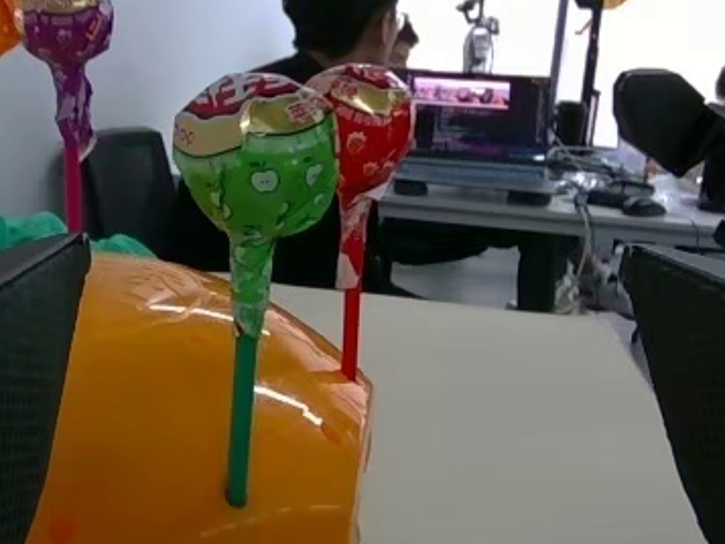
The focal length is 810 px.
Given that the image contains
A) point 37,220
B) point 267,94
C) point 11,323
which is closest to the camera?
point 11,323

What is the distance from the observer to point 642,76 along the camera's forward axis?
25.9 cm

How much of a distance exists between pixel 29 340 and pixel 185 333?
0.099 metres

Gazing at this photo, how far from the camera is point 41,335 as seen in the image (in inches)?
3.32

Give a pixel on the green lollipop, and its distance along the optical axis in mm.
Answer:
(254, 159), 134 mm

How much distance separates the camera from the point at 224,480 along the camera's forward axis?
0.499ft

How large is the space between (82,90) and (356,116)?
0.310 ft

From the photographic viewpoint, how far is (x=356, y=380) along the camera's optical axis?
208 millimetres

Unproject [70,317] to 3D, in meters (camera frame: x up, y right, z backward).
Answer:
(-0.006, -0.035, -0.096)

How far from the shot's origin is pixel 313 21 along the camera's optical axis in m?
1.151

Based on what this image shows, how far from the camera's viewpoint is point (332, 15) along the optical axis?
114.3 centimetres

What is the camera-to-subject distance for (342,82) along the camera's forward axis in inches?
7.33

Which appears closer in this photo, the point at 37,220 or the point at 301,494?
the point at 301,494

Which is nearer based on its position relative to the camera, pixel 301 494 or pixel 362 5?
pixel 301 494

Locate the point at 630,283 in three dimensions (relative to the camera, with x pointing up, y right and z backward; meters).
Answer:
(-0.001, 0.034, -0.107)

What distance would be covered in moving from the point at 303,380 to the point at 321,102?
0.070 m

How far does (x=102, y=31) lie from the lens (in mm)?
223
